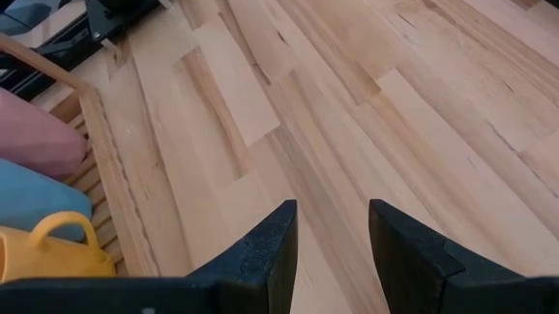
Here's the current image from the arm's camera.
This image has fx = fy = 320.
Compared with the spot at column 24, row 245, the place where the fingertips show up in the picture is higher.
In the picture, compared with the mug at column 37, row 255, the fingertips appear higher.
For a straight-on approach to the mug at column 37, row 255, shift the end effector 0.21 meters to the left and 0.09 meters down.
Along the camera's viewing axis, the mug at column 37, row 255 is 0.23 meters out.
